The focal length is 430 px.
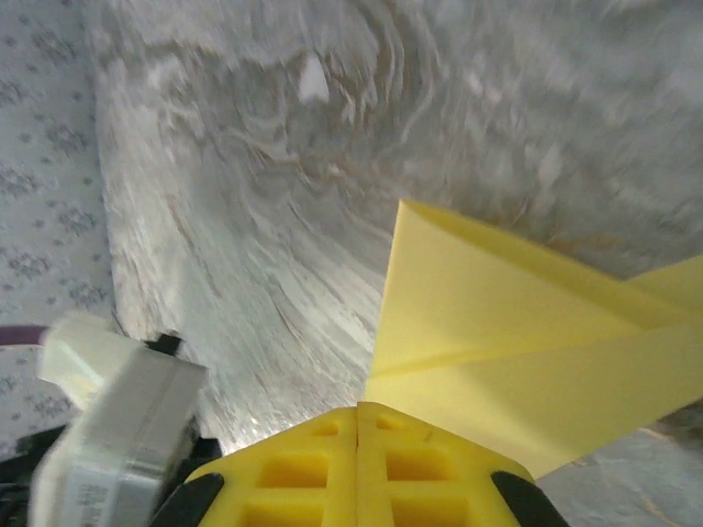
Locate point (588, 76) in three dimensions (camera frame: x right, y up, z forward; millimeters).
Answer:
(50, 40, 91)

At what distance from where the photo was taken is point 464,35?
0.371 feet

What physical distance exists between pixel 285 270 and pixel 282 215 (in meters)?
0.027

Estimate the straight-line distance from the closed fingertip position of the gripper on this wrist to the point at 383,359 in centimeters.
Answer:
6.0

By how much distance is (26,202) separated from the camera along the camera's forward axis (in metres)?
0.582

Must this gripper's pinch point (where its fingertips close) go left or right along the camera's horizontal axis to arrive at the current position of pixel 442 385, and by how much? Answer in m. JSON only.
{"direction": "right", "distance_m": 0.026}

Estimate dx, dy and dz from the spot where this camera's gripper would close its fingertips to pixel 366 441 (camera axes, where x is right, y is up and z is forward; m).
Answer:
(0.001, 0.005, -0.020)

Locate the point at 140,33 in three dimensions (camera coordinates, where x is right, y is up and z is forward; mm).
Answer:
(-175, 190, 350)

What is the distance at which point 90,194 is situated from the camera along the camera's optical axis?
626mm

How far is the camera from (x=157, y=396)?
120 millimetres

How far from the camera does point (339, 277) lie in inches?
6.83

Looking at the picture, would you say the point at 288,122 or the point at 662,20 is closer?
the point at 662,20

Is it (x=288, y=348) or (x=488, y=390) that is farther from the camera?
(x=288, y=348)

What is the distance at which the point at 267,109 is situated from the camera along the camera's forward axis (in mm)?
201

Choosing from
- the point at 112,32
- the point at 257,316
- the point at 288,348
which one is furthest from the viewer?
the point at 112,32

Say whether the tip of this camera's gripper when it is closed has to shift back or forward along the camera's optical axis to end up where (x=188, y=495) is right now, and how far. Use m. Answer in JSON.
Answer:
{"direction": "back", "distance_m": 0.034}

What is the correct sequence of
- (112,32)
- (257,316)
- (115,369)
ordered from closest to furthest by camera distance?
1. (115,369)
2. (257,316)
3. (112,32)

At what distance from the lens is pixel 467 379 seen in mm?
121

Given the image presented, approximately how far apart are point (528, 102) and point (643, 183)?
1.27 inches

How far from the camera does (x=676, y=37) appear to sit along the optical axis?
0.078 metres

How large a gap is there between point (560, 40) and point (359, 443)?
0.310 feet

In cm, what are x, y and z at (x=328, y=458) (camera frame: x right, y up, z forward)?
(-0.4, -3.2, 6.9)

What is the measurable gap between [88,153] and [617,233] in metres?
0.696

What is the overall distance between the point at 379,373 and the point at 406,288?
3.7 centimetres

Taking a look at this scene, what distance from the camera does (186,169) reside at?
30.3 centimetres

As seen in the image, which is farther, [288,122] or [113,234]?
[113,234]

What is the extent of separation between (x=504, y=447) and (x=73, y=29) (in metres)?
0.708
